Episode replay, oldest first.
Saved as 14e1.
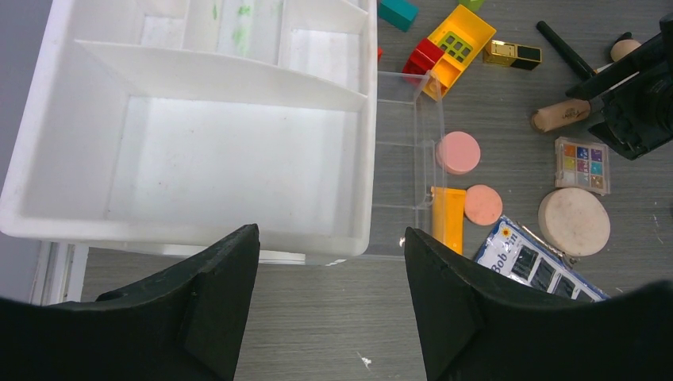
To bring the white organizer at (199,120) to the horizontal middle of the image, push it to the right.
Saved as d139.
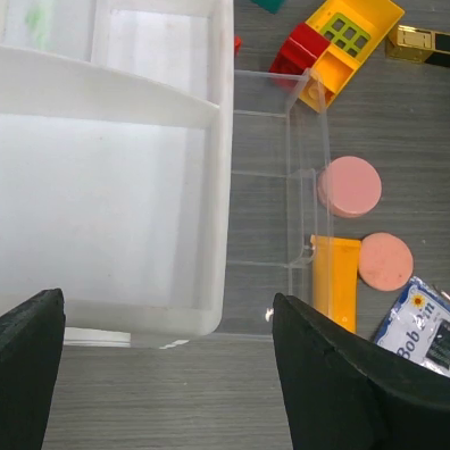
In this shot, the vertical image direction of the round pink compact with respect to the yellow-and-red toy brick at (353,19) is down.
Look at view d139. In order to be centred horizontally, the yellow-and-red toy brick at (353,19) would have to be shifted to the left.
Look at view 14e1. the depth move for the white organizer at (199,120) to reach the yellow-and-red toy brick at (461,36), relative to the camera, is farther
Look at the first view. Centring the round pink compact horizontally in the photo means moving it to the left.
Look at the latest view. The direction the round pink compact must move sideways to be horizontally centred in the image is left.
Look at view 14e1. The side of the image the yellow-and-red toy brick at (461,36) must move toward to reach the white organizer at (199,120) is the left.
